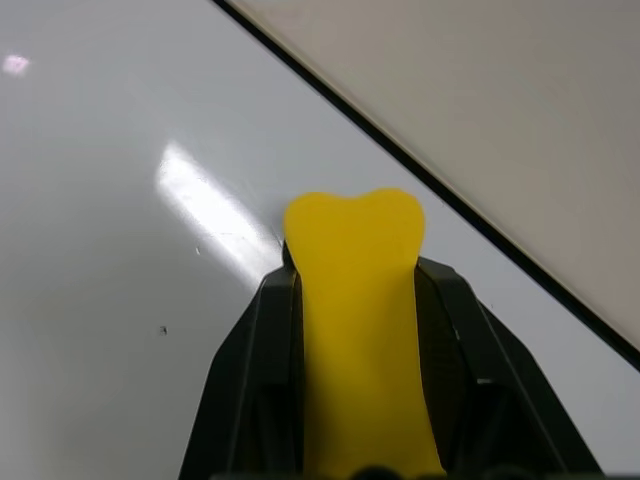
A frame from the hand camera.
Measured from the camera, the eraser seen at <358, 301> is 8.8 cm away.
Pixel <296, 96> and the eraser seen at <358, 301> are 7.4 cm apart.
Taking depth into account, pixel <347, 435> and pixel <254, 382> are 2.9 cm apart.
